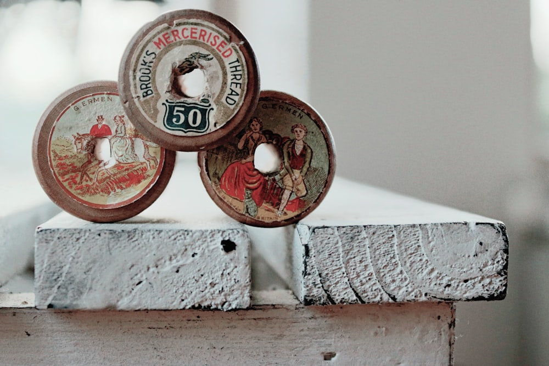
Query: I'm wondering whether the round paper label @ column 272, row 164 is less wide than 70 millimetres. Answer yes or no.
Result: Yes.
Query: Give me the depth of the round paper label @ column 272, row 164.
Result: I'd estimate 19.8 centimetres.
